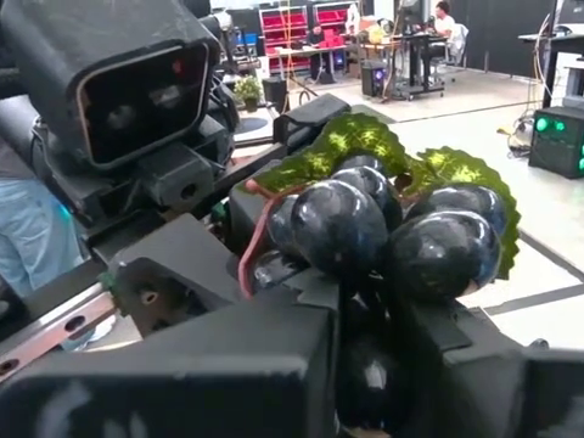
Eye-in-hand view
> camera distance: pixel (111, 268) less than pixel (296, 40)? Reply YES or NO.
YES
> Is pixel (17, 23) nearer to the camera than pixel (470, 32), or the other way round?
pixel (17, 23)
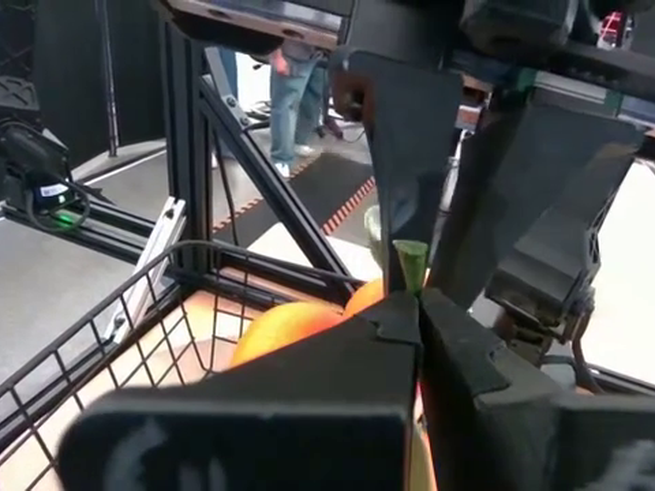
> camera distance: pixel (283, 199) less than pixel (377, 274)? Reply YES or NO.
YES
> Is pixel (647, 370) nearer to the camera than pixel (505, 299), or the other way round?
pixel (505, 299)
